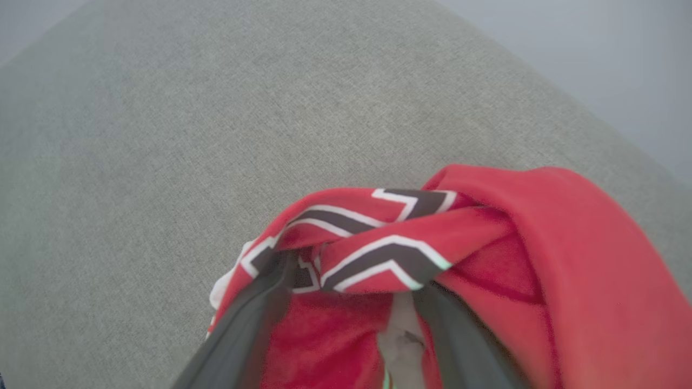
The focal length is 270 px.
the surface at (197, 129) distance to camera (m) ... 0.21
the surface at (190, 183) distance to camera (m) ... 0.19
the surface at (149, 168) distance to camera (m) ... 0.20
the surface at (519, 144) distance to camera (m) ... 0.20
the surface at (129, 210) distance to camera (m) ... 0.19
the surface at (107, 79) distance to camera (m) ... 0.24
